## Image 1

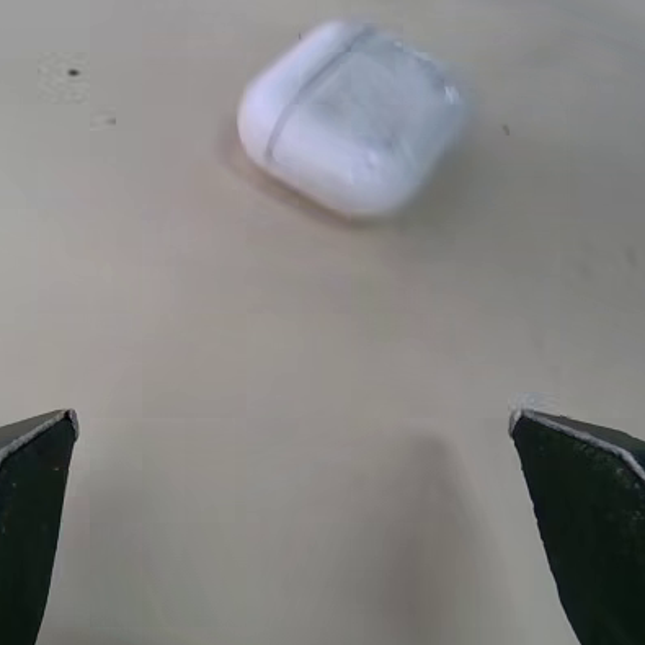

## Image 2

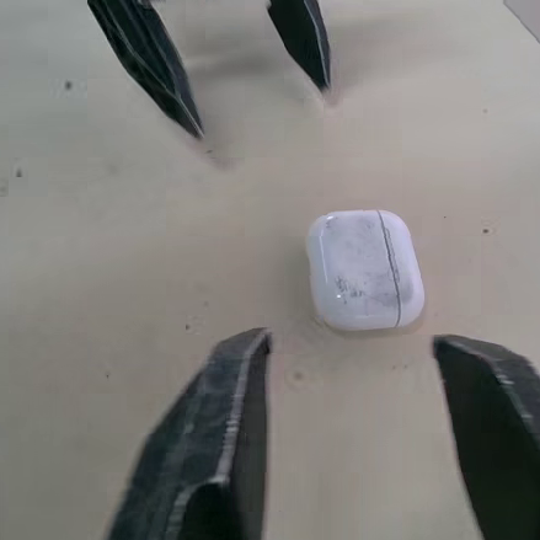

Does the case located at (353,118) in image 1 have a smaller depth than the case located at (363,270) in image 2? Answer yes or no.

Yes.

